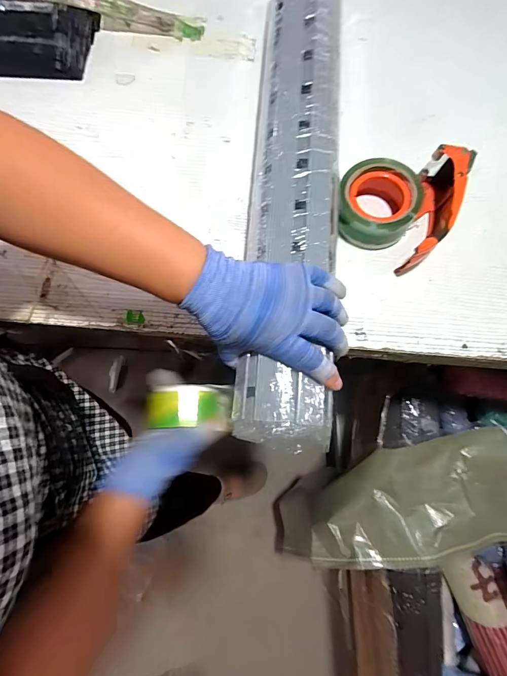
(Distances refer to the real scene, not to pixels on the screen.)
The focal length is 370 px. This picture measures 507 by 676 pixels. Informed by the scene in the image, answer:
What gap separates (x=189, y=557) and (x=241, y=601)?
224mm

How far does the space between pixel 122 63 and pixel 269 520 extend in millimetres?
1146

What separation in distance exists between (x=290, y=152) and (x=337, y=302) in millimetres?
182

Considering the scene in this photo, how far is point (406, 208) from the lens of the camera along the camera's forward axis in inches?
17.00

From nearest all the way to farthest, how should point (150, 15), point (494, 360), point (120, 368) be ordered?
point (494, 360) → point (150, 15) → point (120, 368)

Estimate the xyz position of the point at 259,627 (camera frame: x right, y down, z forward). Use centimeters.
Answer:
(1.9, 93.2, 118.7)

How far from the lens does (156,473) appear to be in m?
0.375

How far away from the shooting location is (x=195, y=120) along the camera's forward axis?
512mm

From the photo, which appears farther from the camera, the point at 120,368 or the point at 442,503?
the point at 120,368

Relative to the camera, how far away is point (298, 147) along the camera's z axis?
1.316 feet

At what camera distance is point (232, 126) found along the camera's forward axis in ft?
1.655

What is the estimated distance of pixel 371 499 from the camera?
2.050ft

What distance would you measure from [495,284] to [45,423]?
1.798 feet

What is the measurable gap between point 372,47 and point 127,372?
1.064 meters

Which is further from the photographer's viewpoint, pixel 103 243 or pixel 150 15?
pixel 150 15

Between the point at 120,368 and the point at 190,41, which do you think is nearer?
the point at 190,41

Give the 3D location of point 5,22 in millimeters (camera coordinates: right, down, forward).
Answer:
(-338, -430, 502)

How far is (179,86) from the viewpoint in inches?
20.70

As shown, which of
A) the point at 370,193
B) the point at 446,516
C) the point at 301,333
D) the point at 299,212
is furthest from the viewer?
the point at 446,516

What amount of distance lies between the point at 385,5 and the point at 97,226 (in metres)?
0.611

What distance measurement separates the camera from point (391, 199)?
0.480m

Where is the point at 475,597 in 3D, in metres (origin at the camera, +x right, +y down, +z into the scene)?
(0.433, 0.507, 0.719)

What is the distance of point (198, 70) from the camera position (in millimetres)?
538
